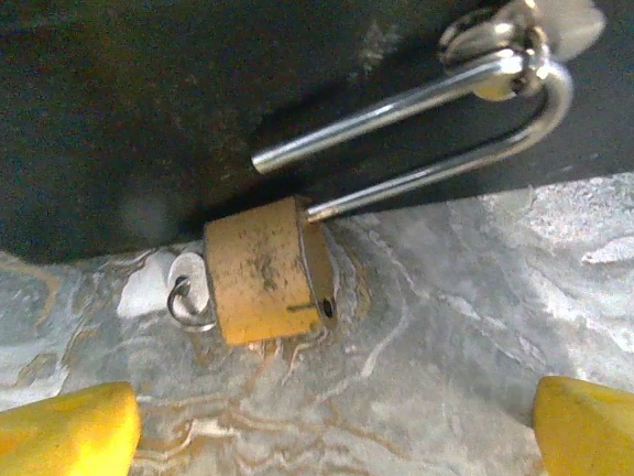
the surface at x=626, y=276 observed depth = 4.1 in
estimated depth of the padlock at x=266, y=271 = 3.6 in
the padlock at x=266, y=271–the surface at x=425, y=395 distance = 1.8 in
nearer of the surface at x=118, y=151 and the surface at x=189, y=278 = the surface at x=118, y=151
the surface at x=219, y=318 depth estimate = 3.8 in
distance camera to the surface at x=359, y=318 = 4.1 in
